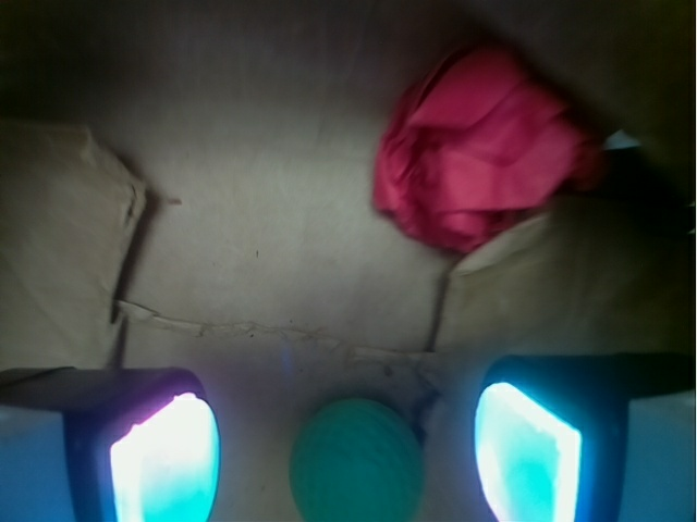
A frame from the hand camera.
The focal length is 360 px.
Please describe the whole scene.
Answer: The camera looks down at a brown surface that resembles cardboard, with torn or creased edges and flaps on both sides. Two dark gripper fingers with bright, bluish-white glowing faces come in from the lower corners. A round teal-green object lies between them, and a wrinkled red wad sits toward the upper right.
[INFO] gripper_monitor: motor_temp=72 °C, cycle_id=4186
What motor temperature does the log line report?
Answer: 72 °C
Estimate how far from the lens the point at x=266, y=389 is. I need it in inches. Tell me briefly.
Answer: 4.6 in, roughly.
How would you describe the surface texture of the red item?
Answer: It is crumpled, with many folds and creases.
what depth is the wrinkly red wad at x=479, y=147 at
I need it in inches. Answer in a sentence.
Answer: It's about 2.9 in away.
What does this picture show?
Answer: It shows a dim view of a brown, cardboard-like surface holding a crumpled red wad and a round green object, with two glowing gripper fingers at the bottom.
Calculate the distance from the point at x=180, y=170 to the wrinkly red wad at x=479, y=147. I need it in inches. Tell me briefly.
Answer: Around 3.4 in.
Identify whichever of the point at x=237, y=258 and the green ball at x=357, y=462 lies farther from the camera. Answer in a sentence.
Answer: I'd go with the point at x=237, y=258.
